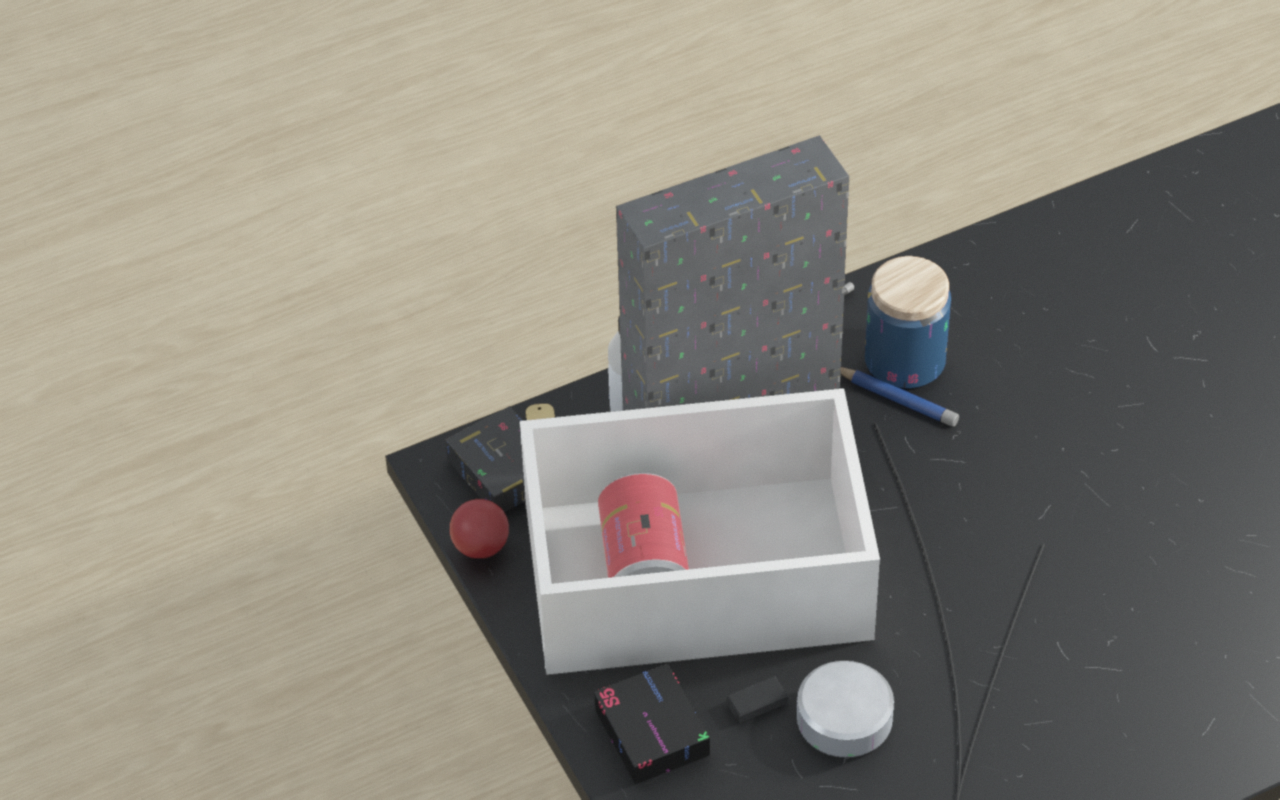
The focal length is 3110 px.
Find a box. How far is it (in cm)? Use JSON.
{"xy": [651, 723], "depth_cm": 274.2}
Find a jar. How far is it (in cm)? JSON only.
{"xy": [907, 322], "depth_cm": 295.3}
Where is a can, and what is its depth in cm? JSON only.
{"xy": [845, 709], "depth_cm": 274.0}
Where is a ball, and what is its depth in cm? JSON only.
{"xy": [479, 528], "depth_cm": 286.2}
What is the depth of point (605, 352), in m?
4.06
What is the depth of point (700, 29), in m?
4.46
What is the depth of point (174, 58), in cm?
443.9
